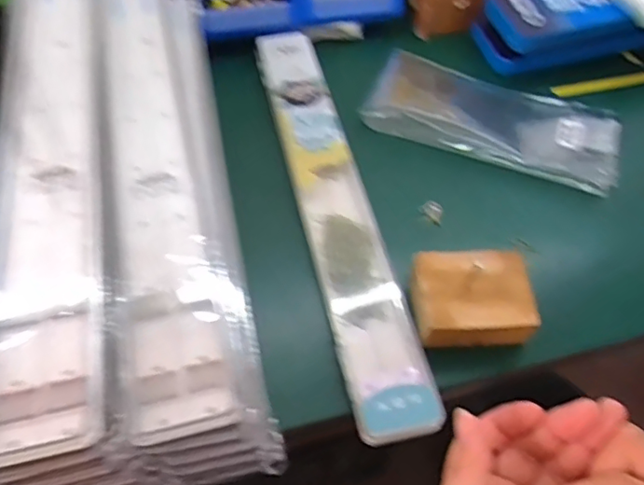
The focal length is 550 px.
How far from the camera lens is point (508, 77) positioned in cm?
60.6

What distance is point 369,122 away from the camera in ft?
1.849

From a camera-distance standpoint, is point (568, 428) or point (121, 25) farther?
point (121, 25)

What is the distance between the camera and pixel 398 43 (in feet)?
2.141

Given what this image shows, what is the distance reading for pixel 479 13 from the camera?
627 mm

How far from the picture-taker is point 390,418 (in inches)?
14.93

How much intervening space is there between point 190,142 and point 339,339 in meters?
0.185

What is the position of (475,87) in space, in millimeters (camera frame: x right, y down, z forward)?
(170, -171, 609)

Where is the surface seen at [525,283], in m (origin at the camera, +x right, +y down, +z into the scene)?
(0.158, 0.032, 0.431)

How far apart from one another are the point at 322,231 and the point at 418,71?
24.6 centimetres

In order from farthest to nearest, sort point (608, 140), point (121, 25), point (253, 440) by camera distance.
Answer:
point (608, 140) → point (121, 25) → point (253, 440)

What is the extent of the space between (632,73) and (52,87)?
0.600 meters

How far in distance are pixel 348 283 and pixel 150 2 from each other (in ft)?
0.982

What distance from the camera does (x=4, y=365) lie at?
0.272 meters

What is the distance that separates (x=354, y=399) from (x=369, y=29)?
454 mm

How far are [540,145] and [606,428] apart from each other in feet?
1.161

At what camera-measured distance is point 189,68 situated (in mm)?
469

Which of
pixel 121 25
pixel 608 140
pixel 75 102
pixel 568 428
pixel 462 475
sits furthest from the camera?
pixel 608 140

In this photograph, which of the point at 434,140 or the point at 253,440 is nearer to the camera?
the point at 253,440

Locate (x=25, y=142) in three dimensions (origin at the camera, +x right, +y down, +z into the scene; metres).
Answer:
(-0.196, -0.066, 0.365)

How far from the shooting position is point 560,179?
526mm

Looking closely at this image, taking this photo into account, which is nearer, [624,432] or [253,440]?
[624,432]

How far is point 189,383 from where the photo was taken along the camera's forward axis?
292 mm
